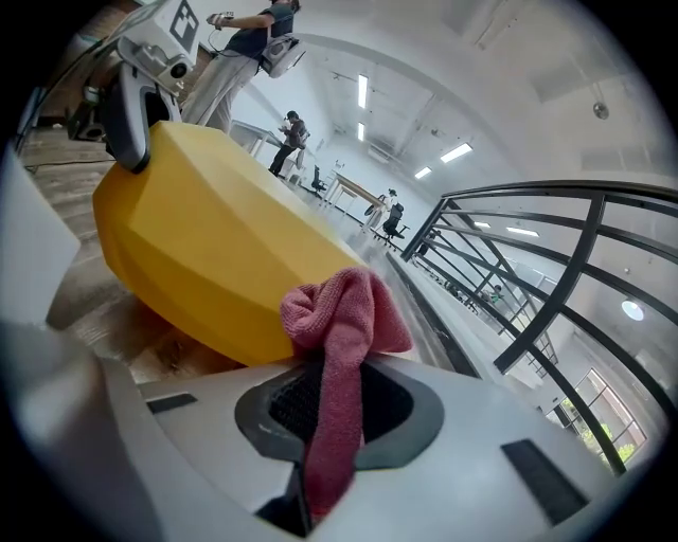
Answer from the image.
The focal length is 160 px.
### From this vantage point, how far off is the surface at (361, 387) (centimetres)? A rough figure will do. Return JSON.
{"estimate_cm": 8}

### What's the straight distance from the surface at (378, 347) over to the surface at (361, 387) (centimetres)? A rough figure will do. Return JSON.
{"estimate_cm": 3}

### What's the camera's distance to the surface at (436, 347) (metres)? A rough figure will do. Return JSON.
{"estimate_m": 0.52}

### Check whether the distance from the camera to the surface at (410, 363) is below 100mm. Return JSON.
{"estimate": true}

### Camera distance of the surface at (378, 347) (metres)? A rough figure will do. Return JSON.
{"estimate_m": 0.10}

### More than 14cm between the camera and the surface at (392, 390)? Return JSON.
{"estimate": false}

